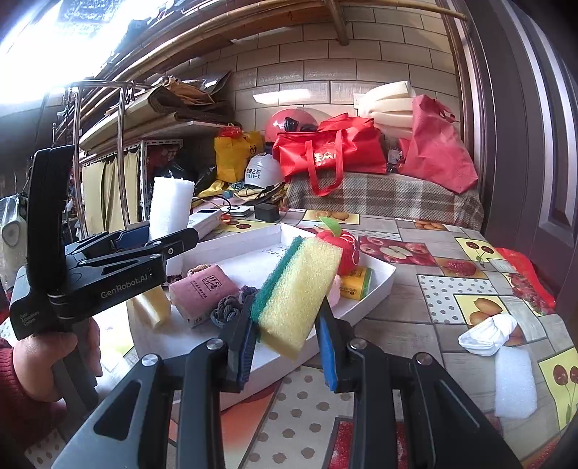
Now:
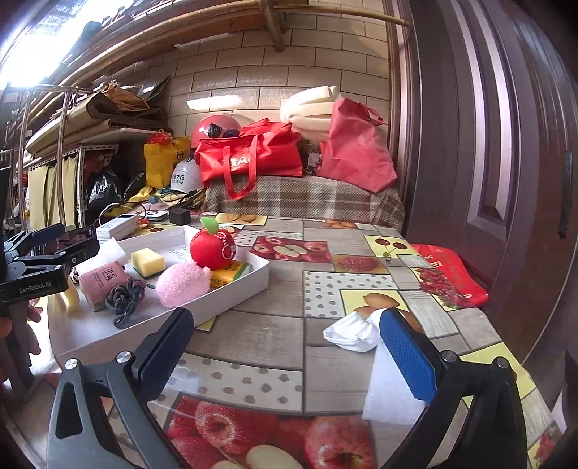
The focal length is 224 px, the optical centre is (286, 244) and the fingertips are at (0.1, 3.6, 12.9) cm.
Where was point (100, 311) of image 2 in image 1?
[201, 325]
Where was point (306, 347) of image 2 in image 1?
[442, 354]
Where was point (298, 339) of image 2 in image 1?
[435, 346]
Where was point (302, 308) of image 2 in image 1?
[429, 314]
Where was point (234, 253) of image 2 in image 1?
[359, 258]
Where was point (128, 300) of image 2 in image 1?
[241, 313]
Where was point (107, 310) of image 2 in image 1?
[210, 325]
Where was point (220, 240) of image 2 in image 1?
[350, 244]
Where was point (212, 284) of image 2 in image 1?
[341, 292]
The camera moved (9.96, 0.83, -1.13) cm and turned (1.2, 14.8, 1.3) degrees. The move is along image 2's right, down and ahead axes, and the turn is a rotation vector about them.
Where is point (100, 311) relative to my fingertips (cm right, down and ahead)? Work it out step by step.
Match in image 1: (201, 325)
Lens distortion: too large to triangulate
Estimated depth ≈ 20.8 cm
Right of the camera ≈ -24.5 cm
Down from the camera ≈ 8.8 cm
From the fingertips = (right, down, depth) − fingertips = (-24.5, 8.8, 20.8) − (0.1, 3.6, 12.9) = (-24.6, 5.2, 7.9) cm
Between the fingers? no
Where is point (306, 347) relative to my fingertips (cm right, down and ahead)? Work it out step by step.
Match in image 1: (442, 354)
Lens distortion: too large to triangulate
Estimated depth ≈ 21.9 cm
Right of the camera ≈ 2.1 cm
Down from the camera ≈ 11.0 cm
From the fingertips = (right, down, depth) − fingertips = (2.1, 11.0, 21.9) − (0.1, 3.6, 12.9) = (2.0, 7.4, 9.0) cm
Between the fingers? no
